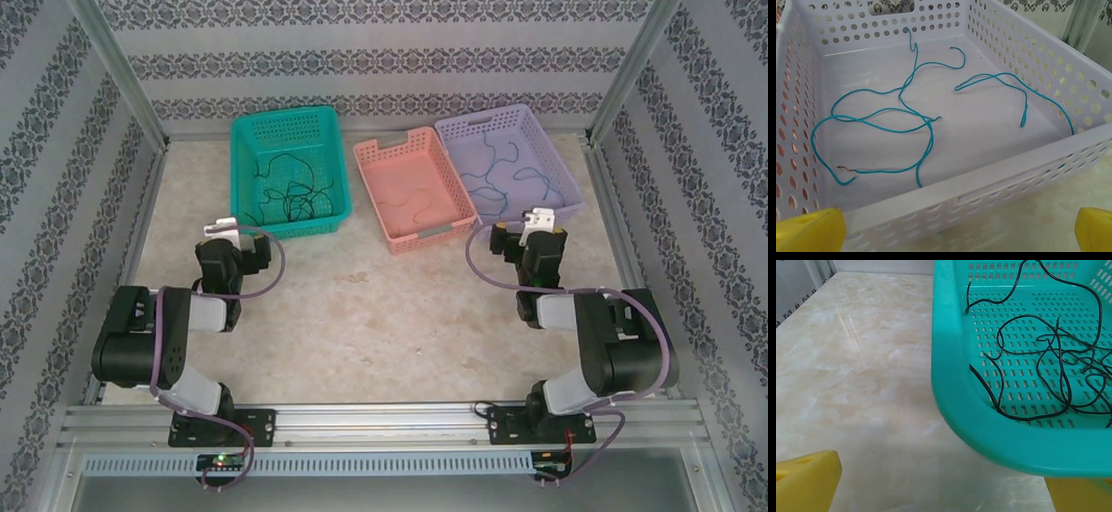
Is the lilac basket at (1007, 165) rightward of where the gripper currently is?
Yes
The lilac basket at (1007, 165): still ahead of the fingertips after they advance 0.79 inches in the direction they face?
Yes
